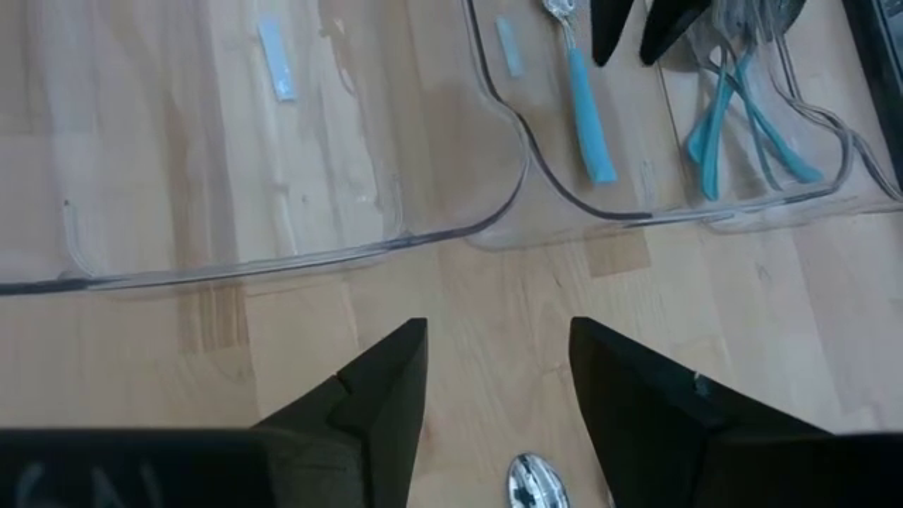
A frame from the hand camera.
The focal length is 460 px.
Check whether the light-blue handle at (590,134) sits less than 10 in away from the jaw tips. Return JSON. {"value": true}
